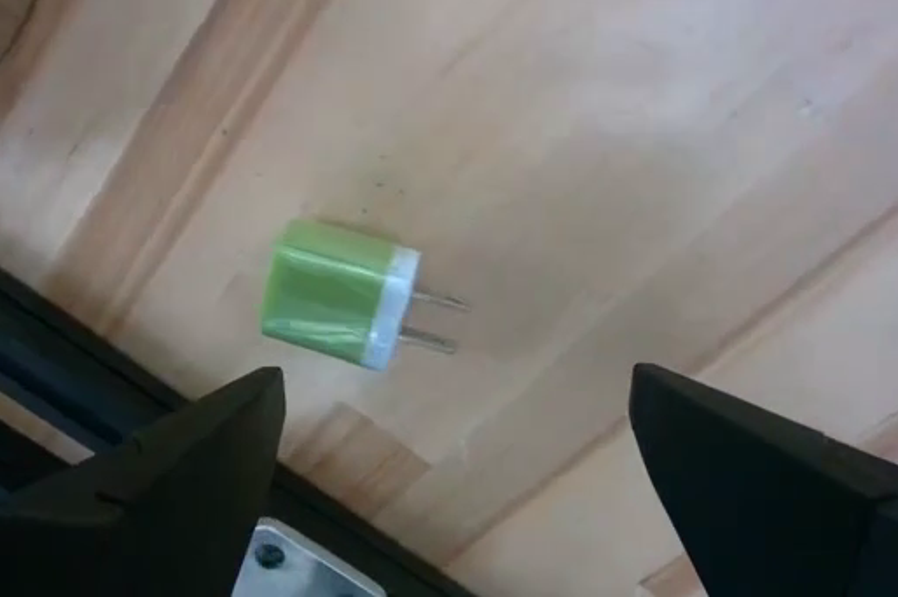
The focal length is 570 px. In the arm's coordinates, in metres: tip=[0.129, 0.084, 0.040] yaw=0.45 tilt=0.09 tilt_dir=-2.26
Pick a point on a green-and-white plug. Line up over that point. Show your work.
Green-and-white plug: at (341, 295)
Going straight down, the gripper lands at: (459, 283)
Gap right in the image ≈ -0.028 m
Gap up in the image ≈ 0.006 m, ignoring height (the point only appears below the landing spot because of the viewpoint)
Image right, in the arm's axes = (cos(yaw), sin(yaw)) = (cos(0.45), sin(0.45)) = (0.900, 0.435)
Image up, in the arm's axes = (-sin(yaw), cos(yaw)) = (-0.435, 0.900)
Move = gap right * image right + gap up * image up = -0.028 * (0.900, 0.435) + 0.006 * (-0.435, 0.900) = (-0.028, -0.007) m
Target = tip + move = (0.129, 0.084) + (-0.028, -0.007) = (0.101, 0.077) m
Length of the move = sqrt((-0.028)^2 + (-0.007)^2) = 0.029 m
Lined up before the move (within 0.02 m)? 0.029 >= 0.02, so no
